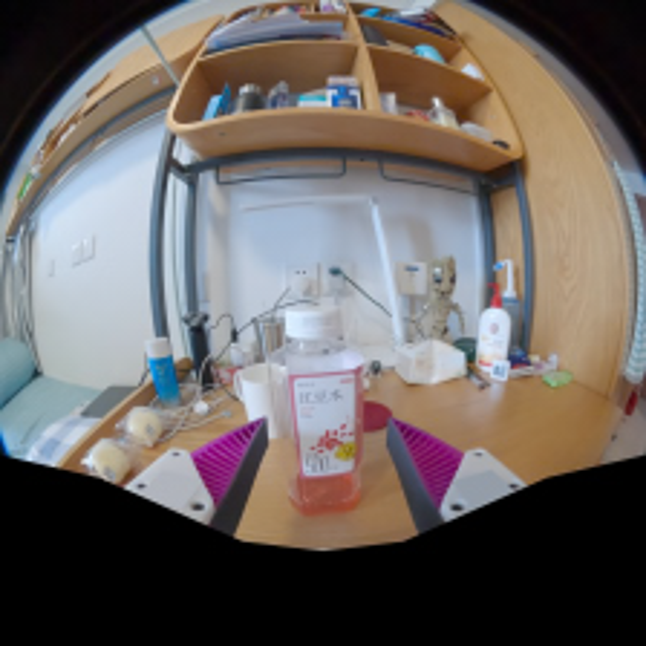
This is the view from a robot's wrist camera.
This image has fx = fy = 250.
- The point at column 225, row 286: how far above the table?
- 7.6 inches.
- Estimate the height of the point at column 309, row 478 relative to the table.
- 2.2 inches.
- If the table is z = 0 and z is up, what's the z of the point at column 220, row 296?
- 6.6 inches.
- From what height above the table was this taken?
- 8.5 inches.
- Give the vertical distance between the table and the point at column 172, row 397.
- 1.0 inches.
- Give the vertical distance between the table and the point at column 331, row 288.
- 6.8 inches.
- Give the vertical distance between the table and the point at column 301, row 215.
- 14.3 inches.
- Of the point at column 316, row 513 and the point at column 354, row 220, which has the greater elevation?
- The point at column 354, row 220.
